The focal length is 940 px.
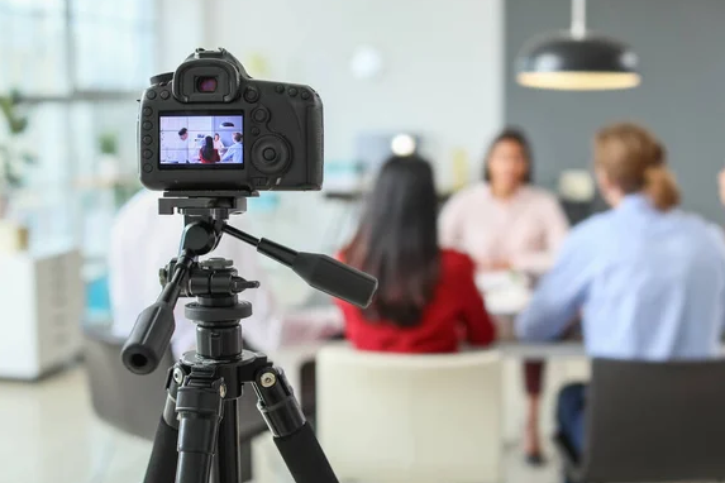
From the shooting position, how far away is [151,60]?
263 inches

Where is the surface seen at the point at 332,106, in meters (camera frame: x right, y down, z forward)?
(-0.22, -1.00, 6.95)

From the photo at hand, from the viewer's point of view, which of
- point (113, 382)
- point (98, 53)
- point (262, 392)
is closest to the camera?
point (262, 392)

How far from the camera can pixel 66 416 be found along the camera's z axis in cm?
423

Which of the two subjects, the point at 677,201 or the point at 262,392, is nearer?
the point at 262,392

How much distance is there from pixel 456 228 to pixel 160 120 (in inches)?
132

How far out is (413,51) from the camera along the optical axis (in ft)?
22.4

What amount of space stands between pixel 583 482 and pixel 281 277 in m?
1.69

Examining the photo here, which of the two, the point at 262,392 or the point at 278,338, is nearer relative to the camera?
the point at 262,392

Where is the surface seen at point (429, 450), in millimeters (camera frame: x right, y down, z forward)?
(157, 492, 2199)

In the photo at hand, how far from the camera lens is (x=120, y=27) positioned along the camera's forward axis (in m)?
6.26

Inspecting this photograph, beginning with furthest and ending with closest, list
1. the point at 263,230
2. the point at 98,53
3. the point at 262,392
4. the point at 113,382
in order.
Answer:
the point at 263,230, the point at 98,53, the point at 113,382, the point at 262,392

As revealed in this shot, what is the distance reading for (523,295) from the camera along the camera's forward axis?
321 centimetres

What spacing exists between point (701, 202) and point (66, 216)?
13.6ft

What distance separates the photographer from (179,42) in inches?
269

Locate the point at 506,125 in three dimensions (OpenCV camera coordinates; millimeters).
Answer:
(1018, -817, 6611)

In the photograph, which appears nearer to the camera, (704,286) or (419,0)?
(704,286)

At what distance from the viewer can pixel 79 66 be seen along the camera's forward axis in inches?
227

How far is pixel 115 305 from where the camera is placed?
2.67 meters

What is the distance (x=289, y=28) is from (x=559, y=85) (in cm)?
347

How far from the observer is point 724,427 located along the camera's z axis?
2.28 metres

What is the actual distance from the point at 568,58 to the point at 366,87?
3624 mm

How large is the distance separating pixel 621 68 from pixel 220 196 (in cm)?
266
